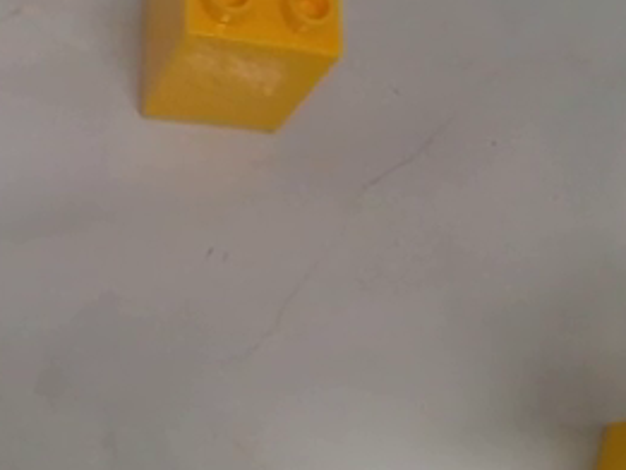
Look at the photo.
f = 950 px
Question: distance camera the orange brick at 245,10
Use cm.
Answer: 17.4 cm

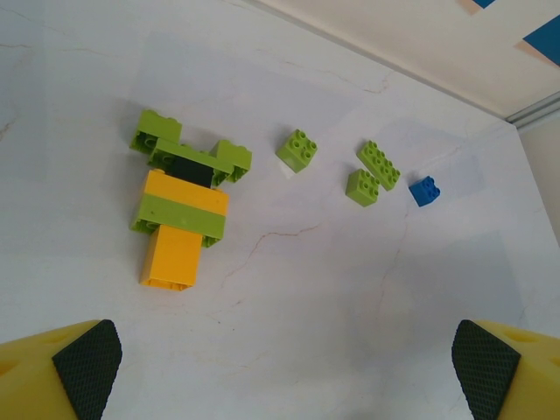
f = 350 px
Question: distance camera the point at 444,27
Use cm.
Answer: 53.4 cm

